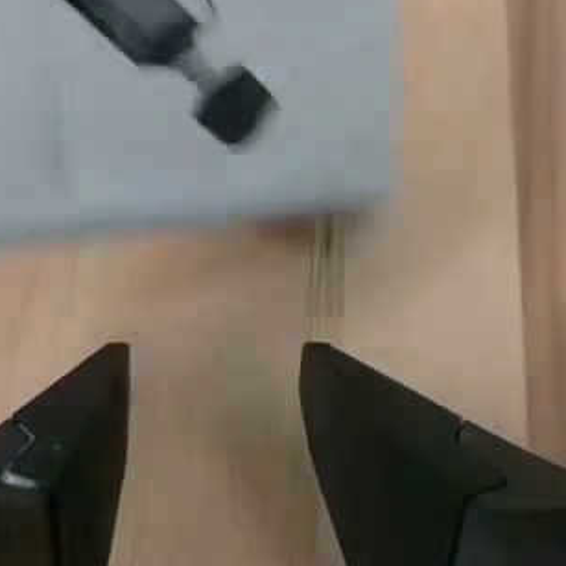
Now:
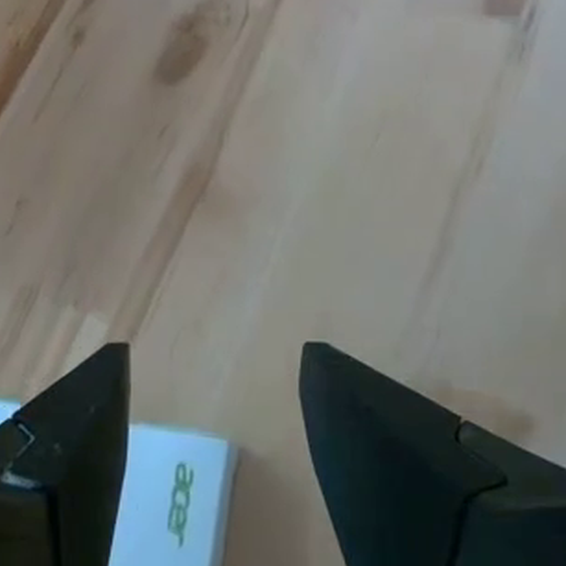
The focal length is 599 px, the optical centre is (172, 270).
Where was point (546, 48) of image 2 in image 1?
[364, 306]
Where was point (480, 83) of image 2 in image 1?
[285, 382]
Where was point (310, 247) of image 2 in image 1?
out of view
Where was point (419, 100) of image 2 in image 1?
[200, 426]
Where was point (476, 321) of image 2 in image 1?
out of view
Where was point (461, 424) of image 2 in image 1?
on the gripper
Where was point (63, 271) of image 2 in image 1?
out of view
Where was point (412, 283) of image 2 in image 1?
out of view
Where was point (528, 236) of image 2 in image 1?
out of view
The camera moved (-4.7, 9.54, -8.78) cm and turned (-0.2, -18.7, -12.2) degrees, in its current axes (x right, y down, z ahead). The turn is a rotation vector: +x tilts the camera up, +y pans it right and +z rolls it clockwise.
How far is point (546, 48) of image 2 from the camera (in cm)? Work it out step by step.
In image 1: (364, 306)
Lens distortion: too large to triangulate
Depth ≈ 19.9 cm
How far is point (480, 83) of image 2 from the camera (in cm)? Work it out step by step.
In image 1: (285, 382)
Lens distortion: small
Without the rotation = (285, 382) rotated by (0.2, 18.7, 12.2) degrees = (476, 439)
Parallax in y = 439 − 83 = 356 px
Pixels from centre = 439 − 270 = 169 px
Depth = (focal length × move down − pixels from centre × move ahead) / parallax = (599 × 9.54 − 169 × (-8.78)) / 356 = (5714.46 − (-1483.82)) / 356 = 7198.28 / 356 = 20.2 cm
